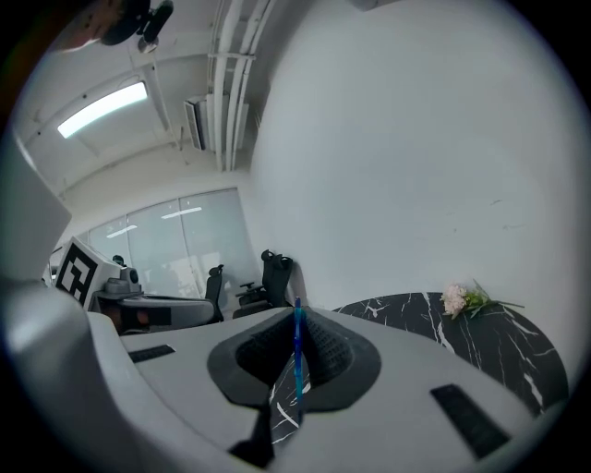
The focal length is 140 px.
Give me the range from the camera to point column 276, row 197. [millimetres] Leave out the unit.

1660

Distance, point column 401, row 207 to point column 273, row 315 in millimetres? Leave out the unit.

635

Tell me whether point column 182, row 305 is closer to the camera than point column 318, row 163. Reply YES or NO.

YES.

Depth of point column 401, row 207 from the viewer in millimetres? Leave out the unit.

500

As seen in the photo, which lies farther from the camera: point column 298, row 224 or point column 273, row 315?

point column 298, row 224

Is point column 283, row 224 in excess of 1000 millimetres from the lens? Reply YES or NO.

YES.

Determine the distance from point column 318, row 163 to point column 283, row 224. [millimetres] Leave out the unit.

909

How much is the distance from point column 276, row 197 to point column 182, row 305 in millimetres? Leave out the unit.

1653

